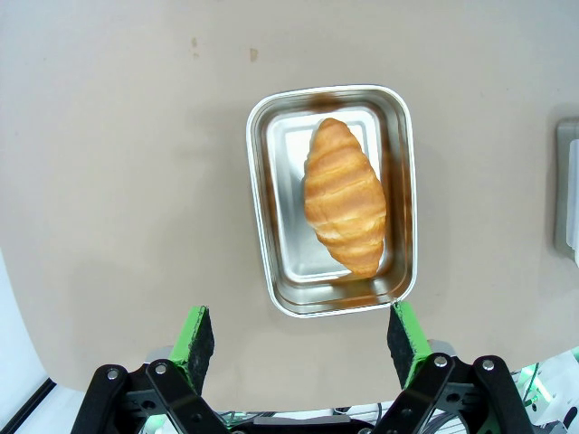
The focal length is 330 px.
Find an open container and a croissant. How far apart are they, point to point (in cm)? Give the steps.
Open container: pixel (262, 226), depth ≈ 26.1 cm
Croissant: pixel (344, 198), depth ≈ 25.8 cm
Gap in the image plane ≈ 6.9 cm
Depth gap = 26.1 - 25.8 = 0.3 cm
Total distance = √(gap in the image plane² + depth gap²) = √(6.9² + 0.3²) = 6.9 cm
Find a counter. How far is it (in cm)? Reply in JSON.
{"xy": [118, 181], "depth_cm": 30.1}
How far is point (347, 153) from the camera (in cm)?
25.9
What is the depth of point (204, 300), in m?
0.332
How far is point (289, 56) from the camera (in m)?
0.272
